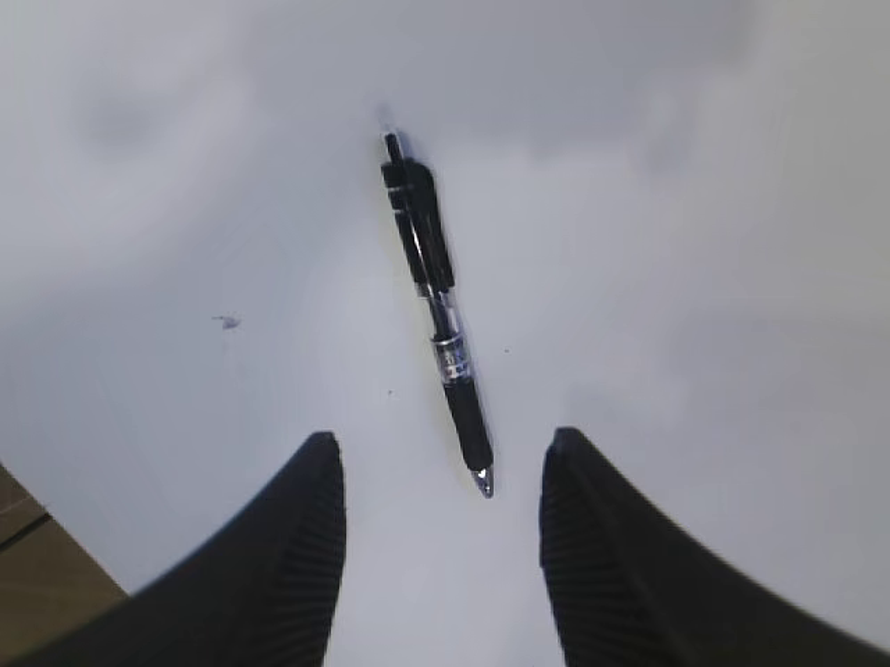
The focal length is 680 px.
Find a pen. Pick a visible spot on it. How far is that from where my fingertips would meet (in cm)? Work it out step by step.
Where the fingertips would meet: at (441, 449), depth ~ 12.1 cm
Pen: at (406, 177), depth ~ 22.5 cm
Forward = object depth - fingertip depth = 22.5 - 12.1 = 10.4 cm
Right of the fingertips ~ -1.2 cm
Down from the fingertips ~ -6.8 cm
Total distance = sqrt(forward**2 + right**2 + down**2) = sqrt(10.4**2 + (-1.2)**2 + (-6.8)**2) = 12.5 cm
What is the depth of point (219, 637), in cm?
6.3
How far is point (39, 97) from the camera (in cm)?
21.0
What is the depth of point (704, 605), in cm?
6.9
